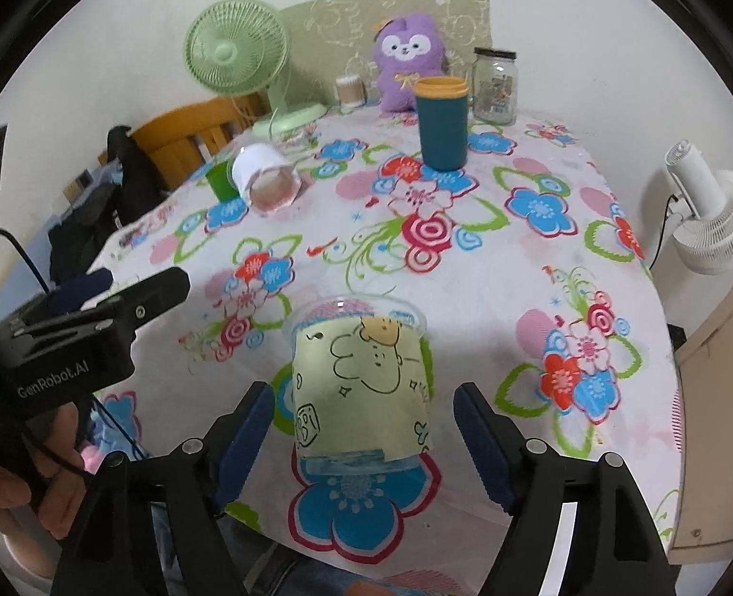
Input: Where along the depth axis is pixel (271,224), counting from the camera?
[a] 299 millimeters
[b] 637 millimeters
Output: [a]
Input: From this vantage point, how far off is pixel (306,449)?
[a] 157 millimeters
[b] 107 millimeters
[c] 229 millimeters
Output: [b]
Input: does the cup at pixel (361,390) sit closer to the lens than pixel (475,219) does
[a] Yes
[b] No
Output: [a]
